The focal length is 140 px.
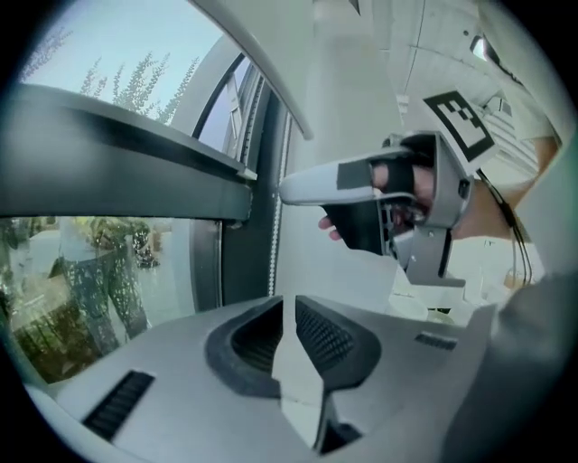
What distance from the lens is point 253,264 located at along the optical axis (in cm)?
27.3

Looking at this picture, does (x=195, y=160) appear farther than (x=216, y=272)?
No

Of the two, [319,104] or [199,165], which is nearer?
[199,165]

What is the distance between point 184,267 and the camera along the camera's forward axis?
415 mm

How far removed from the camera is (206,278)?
0.348 metres

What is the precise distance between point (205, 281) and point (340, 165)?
44.0 centimetres

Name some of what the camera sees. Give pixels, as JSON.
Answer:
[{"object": "bead chain", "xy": [275, 237]}]

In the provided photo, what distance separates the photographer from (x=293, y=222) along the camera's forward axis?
27.2 centimetres

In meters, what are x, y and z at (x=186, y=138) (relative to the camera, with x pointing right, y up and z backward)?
(-0.118, 0.104, -0.115)

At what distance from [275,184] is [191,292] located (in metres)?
0.486

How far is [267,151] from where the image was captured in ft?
0.806

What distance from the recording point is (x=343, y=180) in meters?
0.092

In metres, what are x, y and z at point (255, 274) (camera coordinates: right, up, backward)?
(-0.073, -0.094, -0.274)

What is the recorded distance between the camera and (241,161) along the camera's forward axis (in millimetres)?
218

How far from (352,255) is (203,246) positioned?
367 millimetres

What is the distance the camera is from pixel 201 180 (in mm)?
159

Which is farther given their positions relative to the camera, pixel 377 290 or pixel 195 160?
pixel 377 290

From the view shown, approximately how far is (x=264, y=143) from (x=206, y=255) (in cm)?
31.5
